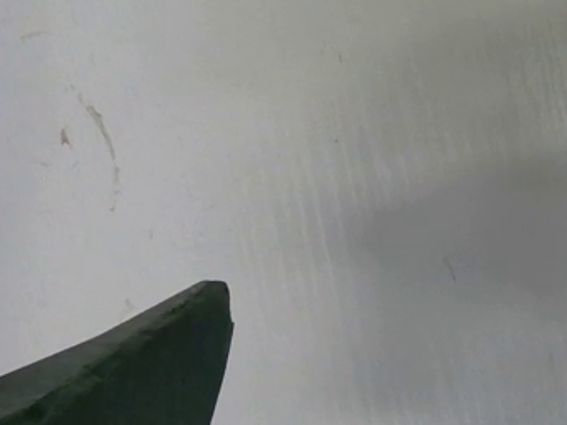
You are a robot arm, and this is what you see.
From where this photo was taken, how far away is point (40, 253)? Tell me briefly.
Measured from the camera, point (40, 253) is 27.7 centimetres away.
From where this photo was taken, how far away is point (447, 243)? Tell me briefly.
Measured from the camera, point (447, 243) is 19.8 centimetres away.
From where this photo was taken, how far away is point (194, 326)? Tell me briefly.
Measured from the camera, point (194, 326) is 13.3 centimetres away.
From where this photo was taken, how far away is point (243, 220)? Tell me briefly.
Measured from the camera, point (243, 220) is 23.2 centimetres away.
